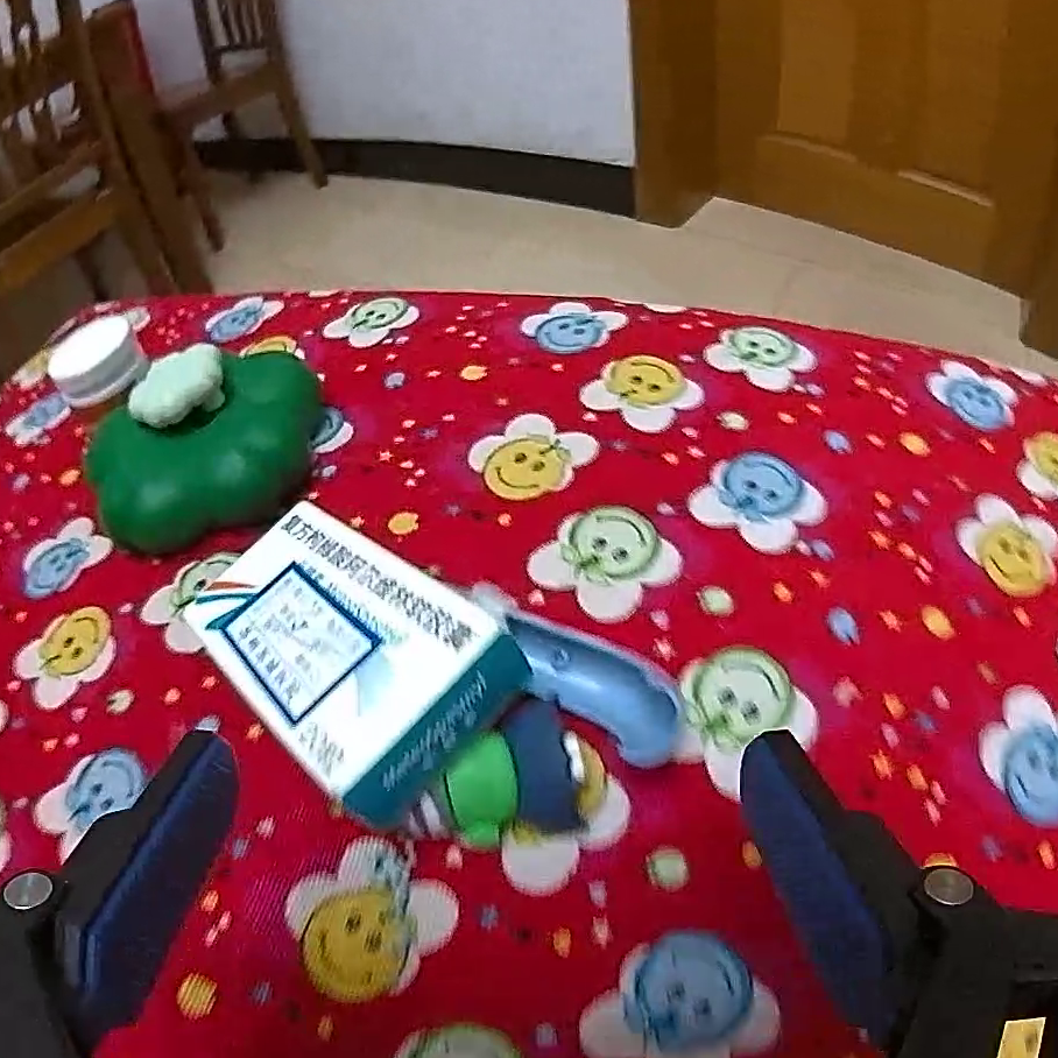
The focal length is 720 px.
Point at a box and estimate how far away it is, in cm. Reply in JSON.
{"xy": [359, 660], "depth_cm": 15.0}
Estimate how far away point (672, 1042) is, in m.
0.118
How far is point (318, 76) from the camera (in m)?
1.632
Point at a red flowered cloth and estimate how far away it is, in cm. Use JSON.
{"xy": [935, 564], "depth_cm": 18.5}
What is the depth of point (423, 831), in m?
0.151
